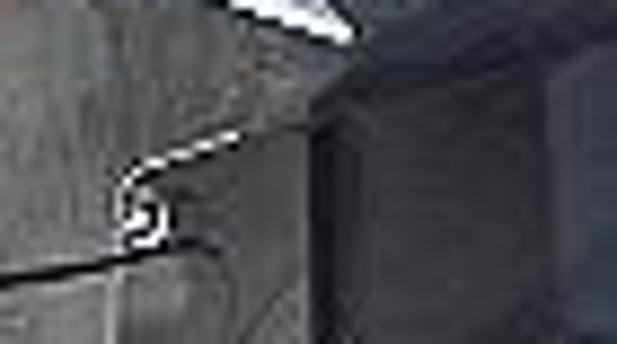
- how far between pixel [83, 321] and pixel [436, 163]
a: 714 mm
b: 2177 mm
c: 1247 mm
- a
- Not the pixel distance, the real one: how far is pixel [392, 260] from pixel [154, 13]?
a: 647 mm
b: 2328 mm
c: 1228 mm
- a
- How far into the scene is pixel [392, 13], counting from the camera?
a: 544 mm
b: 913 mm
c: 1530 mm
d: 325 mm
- b
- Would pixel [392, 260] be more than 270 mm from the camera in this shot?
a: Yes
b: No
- a
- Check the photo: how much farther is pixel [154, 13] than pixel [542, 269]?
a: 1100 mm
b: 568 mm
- b
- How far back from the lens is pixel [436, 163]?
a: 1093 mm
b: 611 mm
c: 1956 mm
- b
